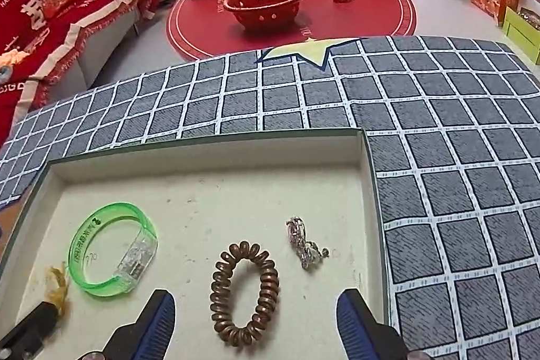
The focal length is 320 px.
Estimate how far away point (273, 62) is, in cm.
33.5
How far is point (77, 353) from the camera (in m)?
0.190
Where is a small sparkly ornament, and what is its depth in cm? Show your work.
Pixel: (305, 248)
Edge pixels: (286, 226), (319, 263)
Apparent span = √((319 - 286)² + (263 - 226)²) = 50 px
True span ≈ 3.1 cm
Distance from the camera = focal length × true span / apparent span = 320 × 3.1 / 50 = 19.8 cm
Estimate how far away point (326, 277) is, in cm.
18.9
